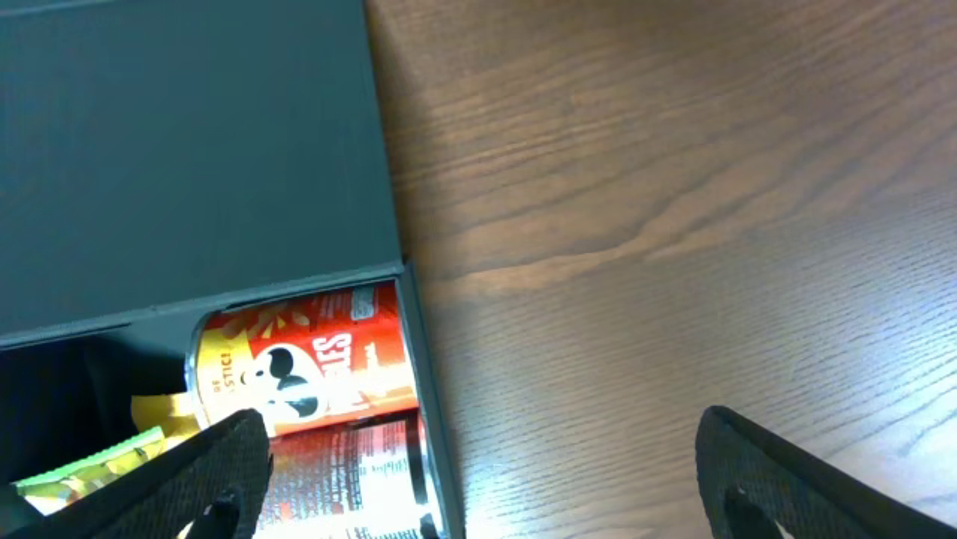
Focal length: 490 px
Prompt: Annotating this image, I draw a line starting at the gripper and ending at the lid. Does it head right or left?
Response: left

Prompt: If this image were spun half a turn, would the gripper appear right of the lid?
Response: no

